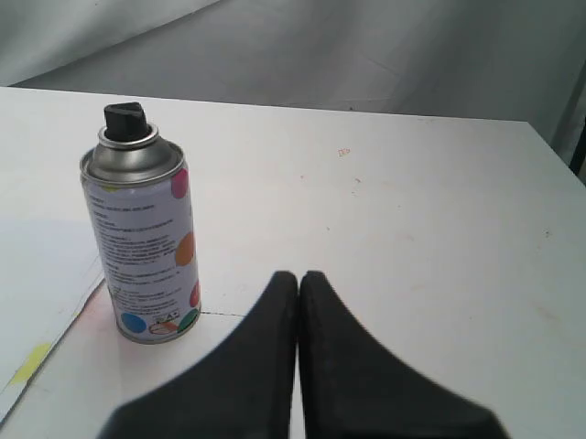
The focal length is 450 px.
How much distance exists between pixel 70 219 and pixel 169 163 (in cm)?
21.8

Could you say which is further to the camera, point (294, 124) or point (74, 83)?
point (74, 83)

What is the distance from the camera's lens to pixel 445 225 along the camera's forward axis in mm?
455

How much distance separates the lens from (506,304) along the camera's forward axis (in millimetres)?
367

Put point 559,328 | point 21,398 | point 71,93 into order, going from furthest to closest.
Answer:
point 71,93
point 559,328
point 21,398

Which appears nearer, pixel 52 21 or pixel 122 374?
pixel 122 374

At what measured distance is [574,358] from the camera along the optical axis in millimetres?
324

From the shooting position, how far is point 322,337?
84 mm

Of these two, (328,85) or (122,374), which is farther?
(328,85)

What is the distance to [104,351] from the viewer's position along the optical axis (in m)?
0.311

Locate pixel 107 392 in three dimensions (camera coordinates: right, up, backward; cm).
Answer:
(-11.6, -12.1, -28.6)

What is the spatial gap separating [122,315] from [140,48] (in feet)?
2.553

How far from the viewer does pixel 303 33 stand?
923 millimetres

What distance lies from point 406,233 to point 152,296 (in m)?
0.252

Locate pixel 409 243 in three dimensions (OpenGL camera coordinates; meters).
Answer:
(0.111, -0.041, -0.428)

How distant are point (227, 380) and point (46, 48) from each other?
1.061m

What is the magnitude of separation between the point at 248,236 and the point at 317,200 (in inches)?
3.73

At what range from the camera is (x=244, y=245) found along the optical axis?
41.4 centimetres

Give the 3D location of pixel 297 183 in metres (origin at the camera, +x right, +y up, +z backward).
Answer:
(0.006, 0.019, -0.512)

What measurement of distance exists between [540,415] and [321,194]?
28.0 centimetres

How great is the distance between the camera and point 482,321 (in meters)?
0.350

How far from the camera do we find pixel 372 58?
944 mm

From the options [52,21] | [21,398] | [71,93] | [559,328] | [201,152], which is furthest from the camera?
[52,21]
